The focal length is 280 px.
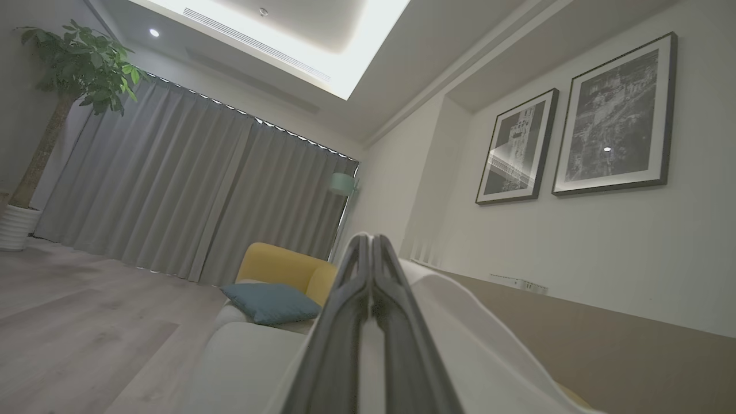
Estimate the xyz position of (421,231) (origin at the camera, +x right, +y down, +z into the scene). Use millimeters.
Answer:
(364, 83, 1940)

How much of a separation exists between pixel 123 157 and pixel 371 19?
2.92 m

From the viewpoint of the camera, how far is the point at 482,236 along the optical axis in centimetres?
159.8

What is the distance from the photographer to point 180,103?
124.10 inches

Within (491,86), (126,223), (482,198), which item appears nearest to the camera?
(482,198)

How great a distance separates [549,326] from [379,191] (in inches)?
78.48

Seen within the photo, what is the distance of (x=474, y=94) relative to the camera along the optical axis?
1.97m

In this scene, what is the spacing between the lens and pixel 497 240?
1.49 meters

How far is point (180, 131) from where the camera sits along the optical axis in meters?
3.14

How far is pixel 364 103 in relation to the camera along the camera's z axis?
9.756 ft

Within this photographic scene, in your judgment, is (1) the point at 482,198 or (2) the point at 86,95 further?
(2) the point at 86,95

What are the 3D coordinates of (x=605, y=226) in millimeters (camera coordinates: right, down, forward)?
(884, 28, 1022)

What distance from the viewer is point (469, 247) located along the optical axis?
5.467 feet

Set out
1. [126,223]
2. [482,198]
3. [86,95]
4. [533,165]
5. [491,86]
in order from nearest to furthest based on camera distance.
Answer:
[533,165], [482,198], [491,86], [86,95], [126,223]

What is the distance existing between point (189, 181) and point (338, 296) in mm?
3699

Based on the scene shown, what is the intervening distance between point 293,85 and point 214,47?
842 mm

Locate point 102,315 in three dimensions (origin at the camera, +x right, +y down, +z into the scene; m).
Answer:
(-1.618, 0.589, 1.635)

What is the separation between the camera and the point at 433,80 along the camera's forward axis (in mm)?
2347

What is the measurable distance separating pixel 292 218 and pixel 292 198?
256 millimetres

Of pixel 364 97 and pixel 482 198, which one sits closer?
pixel 482 198

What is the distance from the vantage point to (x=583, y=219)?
1111mm

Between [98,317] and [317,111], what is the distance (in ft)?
9.26
